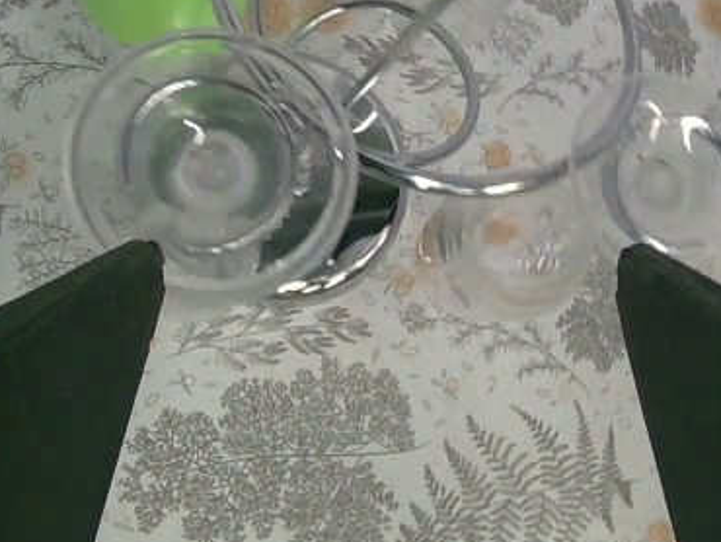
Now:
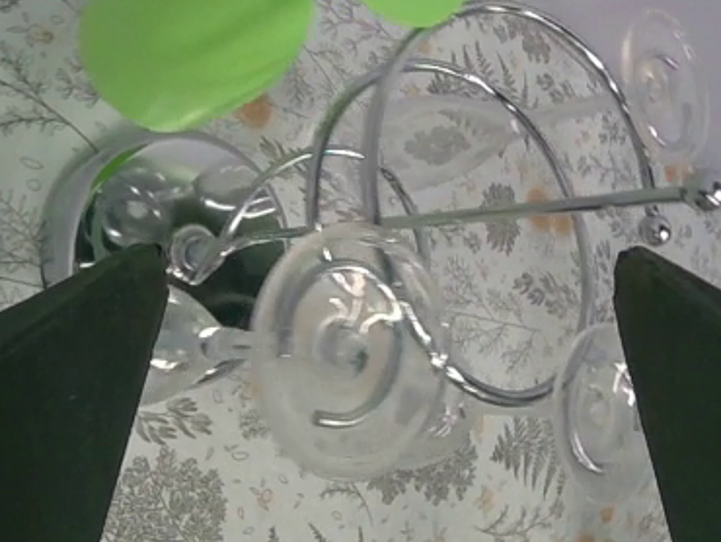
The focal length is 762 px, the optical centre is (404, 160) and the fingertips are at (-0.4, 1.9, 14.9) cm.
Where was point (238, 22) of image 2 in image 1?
out of view
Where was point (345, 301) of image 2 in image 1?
[195, 119]
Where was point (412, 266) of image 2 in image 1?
[288, 63]
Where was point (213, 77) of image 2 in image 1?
out of view
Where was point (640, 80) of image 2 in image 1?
out of view
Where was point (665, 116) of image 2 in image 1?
out of view
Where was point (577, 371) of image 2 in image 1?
[613, 141]
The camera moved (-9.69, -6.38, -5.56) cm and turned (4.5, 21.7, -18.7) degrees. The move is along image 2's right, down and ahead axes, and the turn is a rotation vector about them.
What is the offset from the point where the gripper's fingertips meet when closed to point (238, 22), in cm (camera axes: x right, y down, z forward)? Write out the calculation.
In image 1: out of view, so can't triangulate
Depth by eye ~ 29.3 cm
Right of the camera = (x - centre x) * depth / focal length = (238 - 404) * 29.3 / 762 = -6.4 cm
Down from the camera = (y - centre y) * depth / focal length = (22 - 160) * 29.3 / 762 = -5.3 cm
From the fingertips = (right, down, depth) - fingertips = (-6.4, -5.3, 29.3) - (-0.4, 1.9, 14.9) = (-6.0, -7.2, 14.4) cm
If I closed now, would that point be between the fingertips? no
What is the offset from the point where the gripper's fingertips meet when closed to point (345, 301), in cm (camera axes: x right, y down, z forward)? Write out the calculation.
In image 1: (195, 119)
Lens distortion: small
Corrected for the turn = (195, 119) rotated by (-4.5, -21.7, 18.7) degrees = (-142, 46)
Parallax in x = -142 - 345 = -487 px
Pixels from centre = -142 - 404 = -546 px
Depth = (focal length * move right - pixels from centre * move ahead) / parallax = (762 * (-9.69) - (-546) * (-5.56)) / (-487) = (-7383.78 - 3035.76) / (-487) = -10419.54 / (-487) = 21.4 cm
Right of the camera = (x - centre x) * depth / focal length = (345 - 404) * 21.4 / 762 = -1.7 cm
Down from the camera = (y - centre y) * depth / focal length = (301 - 160) * 21.4 / 762 = 4.0 cm
From the fingertips = (right, down, depth) - fingertips = (-1.7, 4.0, 21.4) - (-0.4, 1.9, 14.9) = (-1.3, 2.1, 6.5) cm
If I closed now, would that point be between the fingertips? no
